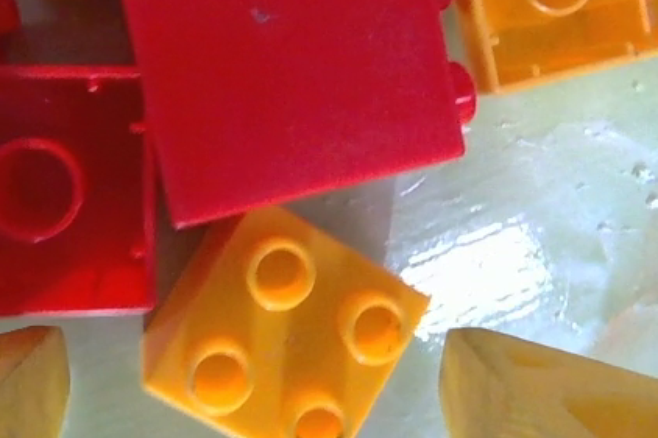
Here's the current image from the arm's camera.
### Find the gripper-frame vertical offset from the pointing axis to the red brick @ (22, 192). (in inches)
up by 1

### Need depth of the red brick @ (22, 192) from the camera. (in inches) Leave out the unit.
3

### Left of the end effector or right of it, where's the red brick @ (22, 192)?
left

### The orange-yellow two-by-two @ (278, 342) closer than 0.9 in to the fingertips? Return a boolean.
true

